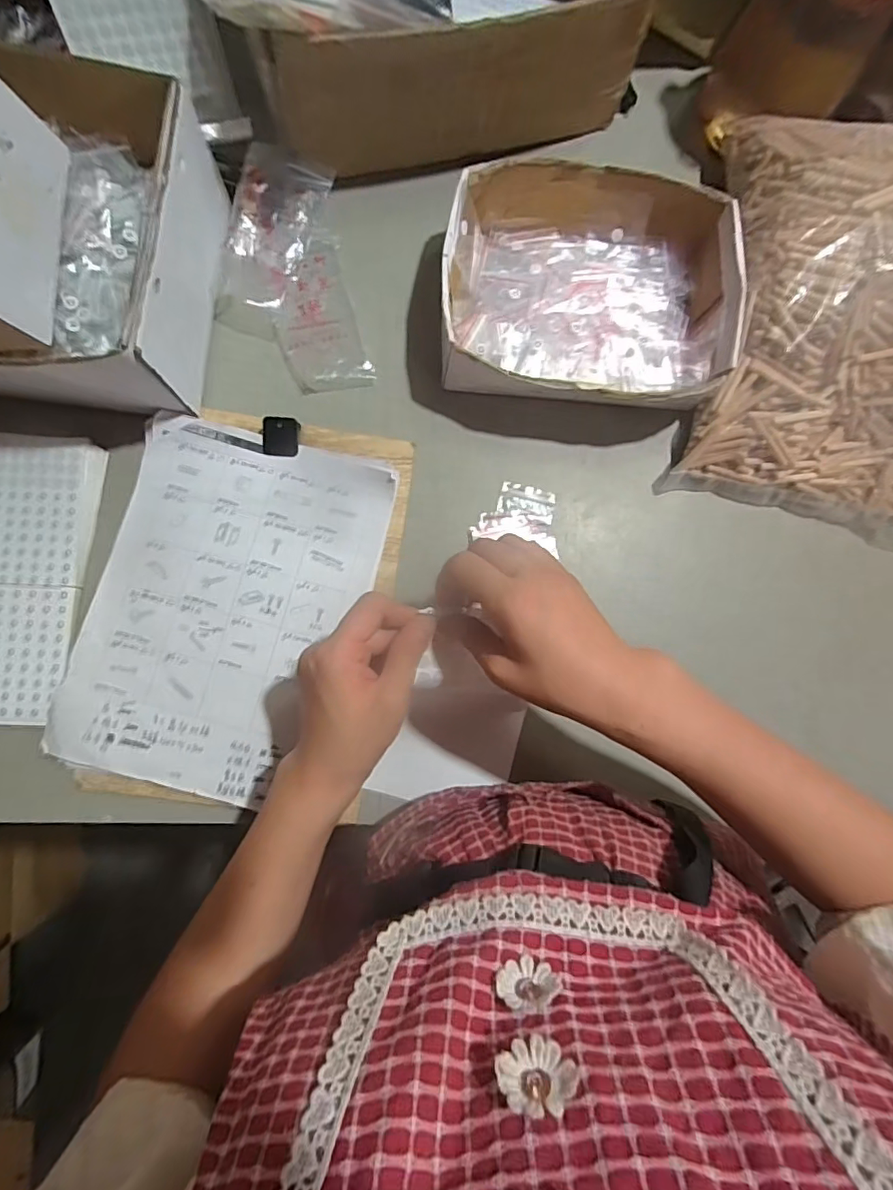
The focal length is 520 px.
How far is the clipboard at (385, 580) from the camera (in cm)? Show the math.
Edge pixels: (323, 427), (189, 803)
Actual size ≈ 32.9 cm
Size in the image = sqrt((323 - 189)^2 + (803 - 427)^2) = 399 px
Distance from the camera = focal length * actual size / size in the image = 520 * 32.9 / 399 = 42.9 cm
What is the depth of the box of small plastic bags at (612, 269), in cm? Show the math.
Edge pixels: (442, 285), (747, 285)
Actual size ≈ 26.0 cm
Size in the image = 747 - 442 = 305 px
Distance from the camera = focal length * actual size / size in the image = 520 * 26.0 / 305 = 44.3 cm
